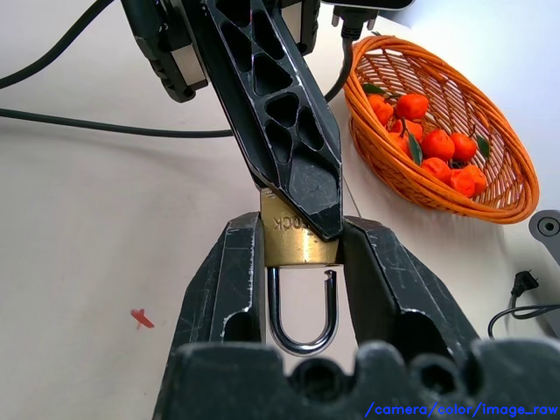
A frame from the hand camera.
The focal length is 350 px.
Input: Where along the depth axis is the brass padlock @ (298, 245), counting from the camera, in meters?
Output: Approx. 0.097 m.
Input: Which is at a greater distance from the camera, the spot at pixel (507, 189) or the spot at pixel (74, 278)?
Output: The spot at pixel (507, 189).
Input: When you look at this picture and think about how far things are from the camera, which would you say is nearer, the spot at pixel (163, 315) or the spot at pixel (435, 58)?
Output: The spot at pixel (163, 315).
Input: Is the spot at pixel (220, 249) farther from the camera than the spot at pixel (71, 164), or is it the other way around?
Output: The spot at pixel (71, 164).
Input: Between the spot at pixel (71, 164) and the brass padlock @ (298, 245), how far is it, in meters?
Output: Approx. 0.209 m.
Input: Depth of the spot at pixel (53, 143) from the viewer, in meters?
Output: Approx. 0.239 m.
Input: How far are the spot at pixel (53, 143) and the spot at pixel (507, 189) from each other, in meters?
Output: Approx. 0.474 m.
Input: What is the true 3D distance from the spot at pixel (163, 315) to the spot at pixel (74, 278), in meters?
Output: Approx. 0.056 m.
